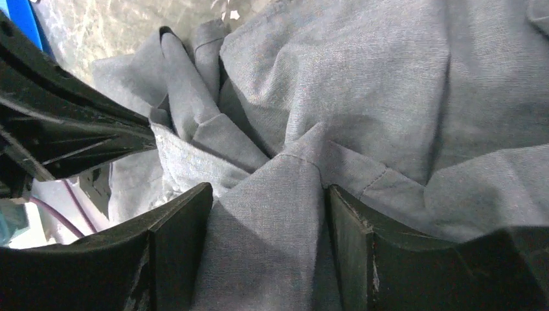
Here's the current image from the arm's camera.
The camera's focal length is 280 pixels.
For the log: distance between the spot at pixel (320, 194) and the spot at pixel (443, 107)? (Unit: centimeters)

about 6.8 cm

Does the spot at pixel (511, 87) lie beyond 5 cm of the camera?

yes

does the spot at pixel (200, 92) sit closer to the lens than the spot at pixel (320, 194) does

no

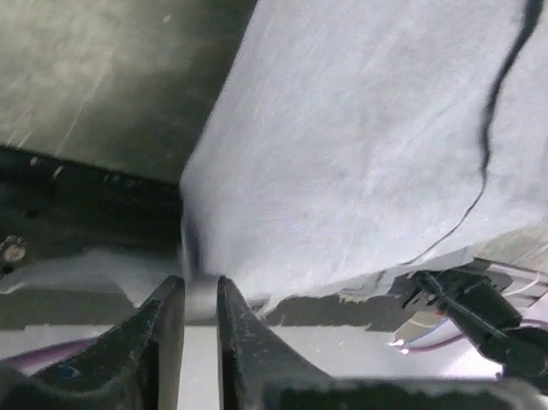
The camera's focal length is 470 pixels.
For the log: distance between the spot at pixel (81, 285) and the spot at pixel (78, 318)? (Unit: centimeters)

about 3.5 cm

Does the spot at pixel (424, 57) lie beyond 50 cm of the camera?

no

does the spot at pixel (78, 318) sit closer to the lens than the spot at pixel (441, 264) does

yes

